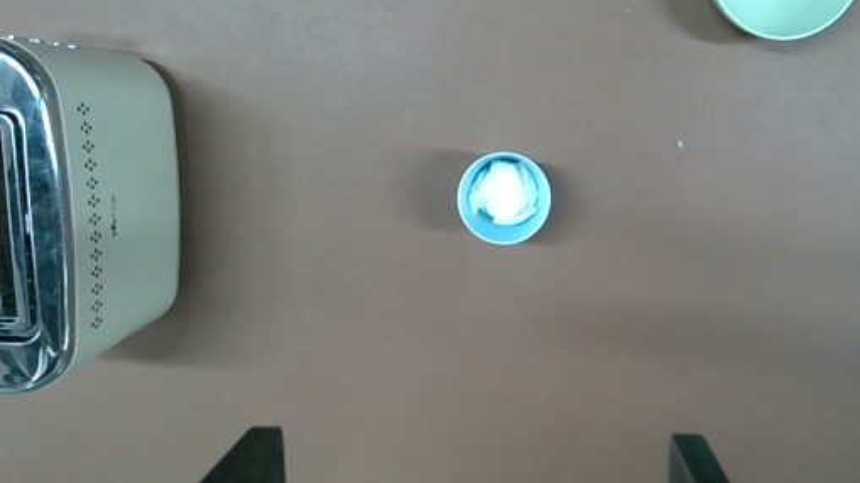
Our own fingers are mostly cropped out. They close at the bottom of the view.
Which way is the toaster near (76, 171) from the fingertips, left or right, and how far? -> 30.0 cm to the left, roughly.
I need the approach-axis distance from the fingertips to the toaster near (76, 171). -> 29.7 cm forward.
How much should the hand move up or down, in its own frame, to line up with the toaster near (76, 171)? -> Move the gripper 7.2 cm up.
